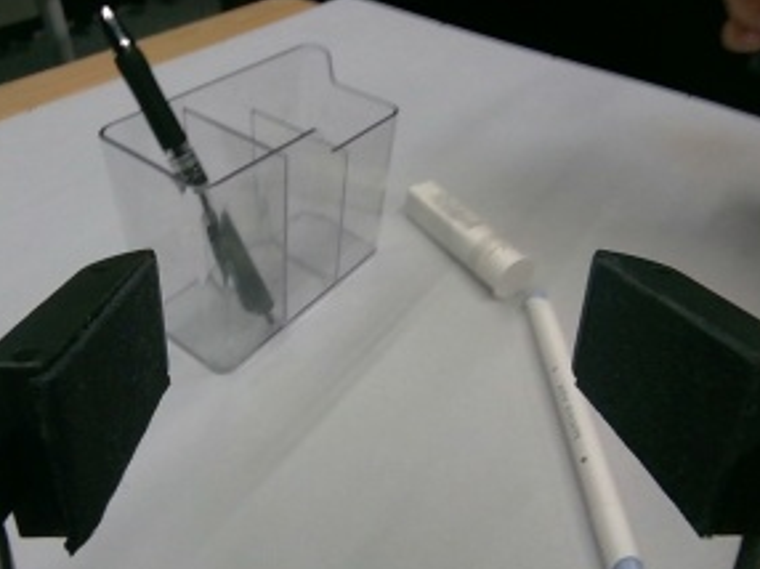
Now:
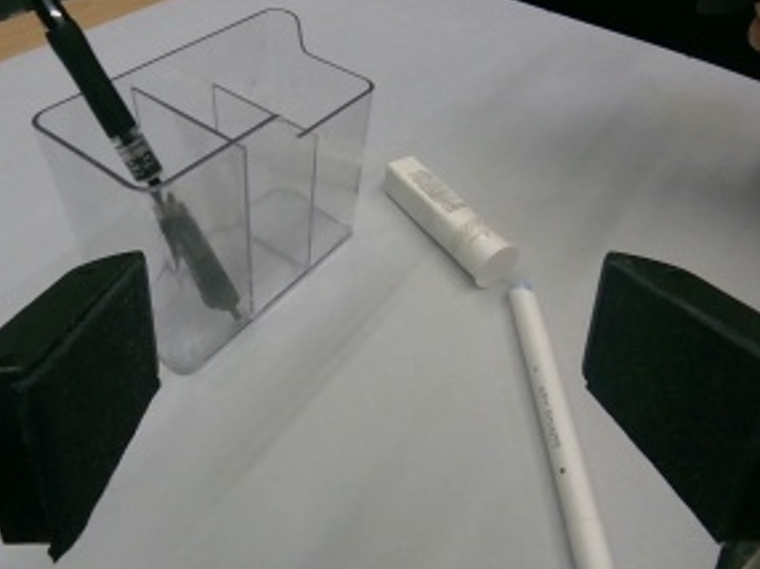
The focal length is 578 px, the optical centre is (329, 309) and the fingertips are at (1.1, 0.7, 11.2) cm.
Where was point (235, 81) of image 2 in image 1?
[272, 106]
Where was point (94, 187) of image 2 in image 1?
[152, 191]
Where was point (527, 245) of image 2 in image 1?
[540, 260]
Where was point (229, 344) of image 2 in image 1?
[264, 346]
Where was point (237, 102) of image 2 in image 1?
[275, 123]
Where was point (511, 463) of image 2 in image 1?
[534, 455]
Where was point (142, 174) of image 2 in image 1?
[191, 183]
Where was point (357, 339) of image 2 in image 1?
[383, 344]
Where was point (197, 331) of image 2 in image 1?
[235, 333]
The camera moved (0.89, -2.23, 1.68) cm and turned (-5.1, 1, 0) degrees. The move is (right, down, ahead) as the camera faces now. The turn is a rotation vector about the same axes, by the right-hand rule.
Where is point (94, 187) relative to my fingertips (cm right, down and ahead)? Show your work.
In image 1: (152, 191)
Lens distortion: small
Without the rotation = (152, 191) rotated by (5.1, -1, 0) degrees = (137, 135)
Parallax in y = 135 − 187 = -52 px
Pixels from centre = 135 − 309 = -174 px
Depth = (focal length × move down − pixels from centre × move ahead) ÷ parallax = (578 × (-2.23) − (-174) × 1.68) ÷ (-52) = (-1288.94 − (-292.32)) ÷ (-52) = -996.62 ÷ (-52) = 19.2 cm
Right of the camera = (x − centre x) × depth ÷ focal length = (94 − 329) × 19.2 ÷ 578 = -7.8 cm
Down from the camera = (y − centre y) × depth ÷ focal length = (187 − 309) × 19.2 ÷ 578 = -4.1 cm
From the fingertips = (right, down, depth) − fingertips = (-7.8, -4.1, 19.2) − (1.1, 0.7, 11.2) = (-8.9, -4.8, 8.0) cm
Would the fingertips close on that exact spot? no
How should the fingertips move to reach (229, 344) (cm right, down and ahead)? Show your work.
In image 1: (264, 346)
Lens distortion: small
Without the rotation = (264, 346) rotated by (5.1, -1, 0) degrees = (254, 295)
Parallax in y = 295 − 344 = -49 px
Pixels from centre = 295 − 309 = -14 px
Depth = (focal length × move down − pixels from centre × move ahead) ÷ parallax = (578 × (-2.23) − (-14) × 1.68) ÷ (-49) = (-1288.94 − (-23.52)) ÷ (-49) = -1265.42 ÷ (-49) = 25.8 cm
Right of the camera = (x − centre x) × depth ÷ focal length = (229 − 329) × 25.8 ÷ 578 = -4.5 cm
Down from the camera = (y − centre y) × depth ÷ focal length = (344 − 309) × 25.8 ÷ 578 = 1.6 cm
From the fingertips = (right, down, depth) − fingertips = (-4.5, 1.6, 25.8) − (1.1, 0.7, 11.2) = (-5.6, 0.9, 14.6) cm
Would the fingertips close on that exact spot? no
